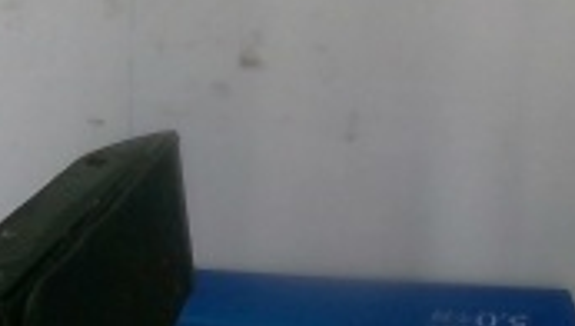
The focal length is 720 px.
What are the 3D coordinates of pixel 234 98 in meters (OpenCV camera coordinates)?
(-0.017, -0.022, 0.254)

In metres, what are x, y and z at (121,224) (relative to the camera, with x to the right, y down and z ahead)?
(-0.017, 0.006, 0.082)

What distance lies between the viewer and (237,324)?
23.1 centimetres

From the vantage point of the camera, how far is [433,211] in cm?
25.2

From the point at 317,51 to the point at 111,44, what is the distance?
7.0 cm

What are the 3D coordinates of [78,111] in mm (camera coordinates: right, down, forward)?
(-70, -18, 265)

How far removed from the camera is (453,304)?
0.240m

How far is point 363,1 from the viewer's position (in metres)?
0.238

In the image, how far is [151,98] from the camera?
25.9 centimetres

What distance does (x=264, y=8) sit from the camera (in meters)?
0.244

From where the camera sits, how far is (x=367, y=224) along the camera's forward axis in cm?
25.7

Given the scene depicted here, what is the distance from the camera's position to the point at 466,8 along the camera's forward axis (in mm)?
232

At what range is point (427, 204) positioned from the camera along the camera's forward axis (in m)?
0.252

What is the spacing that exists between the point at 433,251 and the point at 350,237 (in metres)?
0.030

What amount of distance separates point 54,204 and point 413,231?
189 mm
